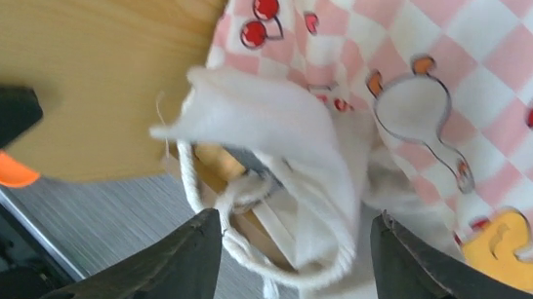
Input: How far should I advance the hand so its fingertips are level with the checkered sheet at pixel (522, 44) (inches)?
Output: 1 in.
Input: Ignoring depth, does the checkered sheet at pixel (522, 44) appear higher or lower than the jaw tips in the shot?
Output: Higher.
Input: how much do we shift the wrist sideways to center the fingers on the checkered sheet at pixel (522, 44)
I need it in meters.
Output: Right: 0.07 m.
